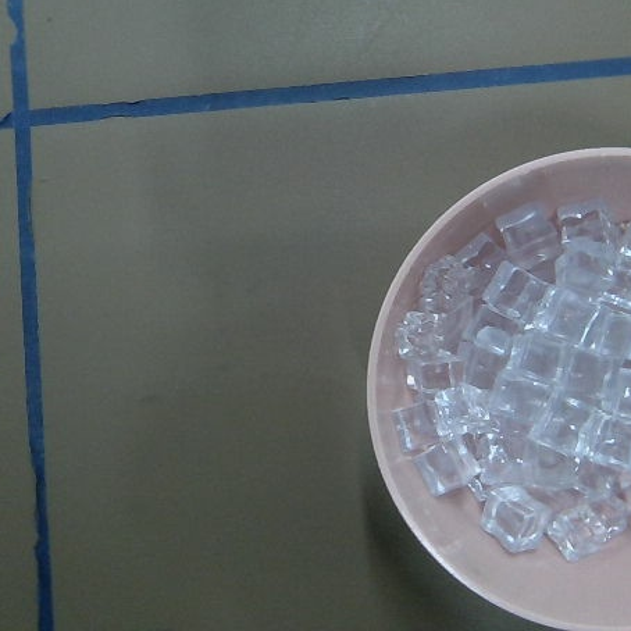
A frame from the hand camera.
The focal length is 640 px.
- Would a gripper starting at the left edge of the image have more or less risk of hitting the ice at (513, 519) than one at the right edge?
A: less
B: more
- A: less
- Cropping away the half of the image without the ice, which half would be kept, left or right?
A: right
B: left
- A: right
